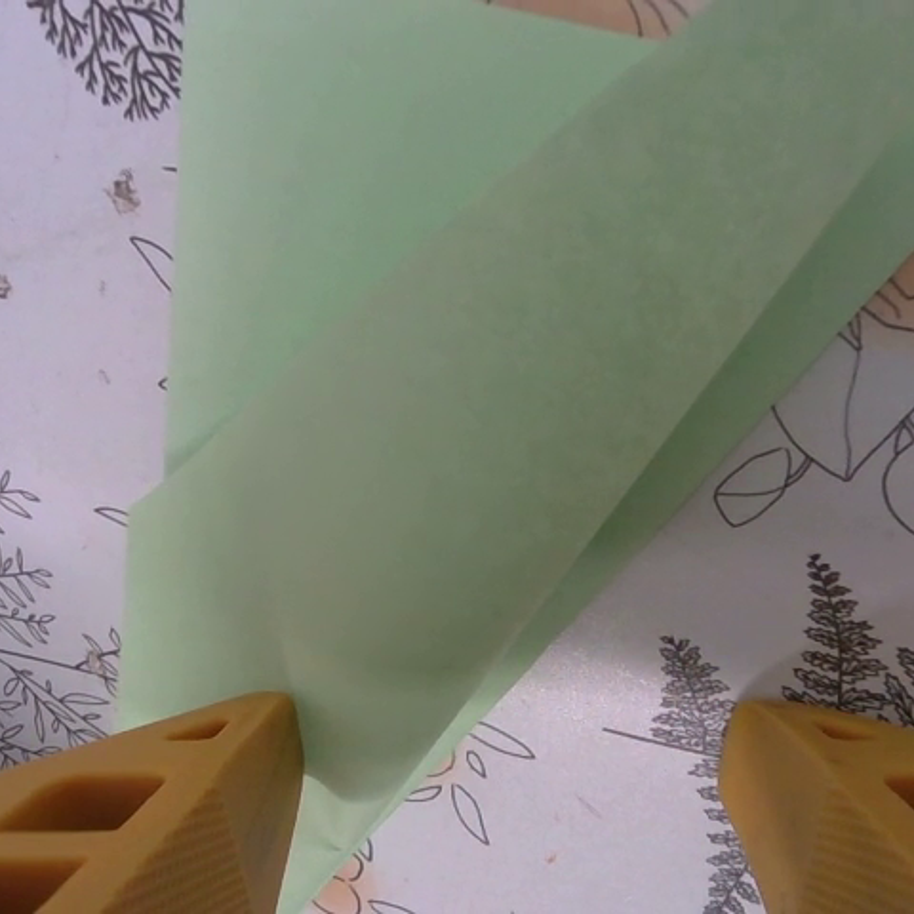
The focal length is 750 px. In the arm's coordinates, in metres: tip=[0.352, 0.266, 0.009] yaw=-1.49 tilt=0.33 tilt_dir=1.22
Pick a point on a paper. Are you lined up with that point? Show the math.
Paper: pixel (372, 528)
Going straight down, the gripper lands at: (534, 707)
Error right in the picture ≈ -0.016 m
Error up in the picture ≈ 0.027 m
Picture right, in the arm's axes = (cos(yaw), sin(yaw)) = (cos(-1.49), sin(-1.49)) = (0.081, -0.997)
Picture up, in the arm's axes = (-sin(yaw), cos(yaw)) = (0.997, 0.081)
Move = error right × picture right + error up × picture up = -0.016 × (0.081, -0.997) + 0.027 × (0.997, 0.081) = (0.026, 0.018) m
Target = tip + move = (0.352, 0.266) + (0.026, 0.018) = (0.378, 0.284) m
Length of the move = √(0.026² + 0.018²) = 0.032 m
Lined up (within 0.02 m)? 0.032 ≥ 0.02, so no
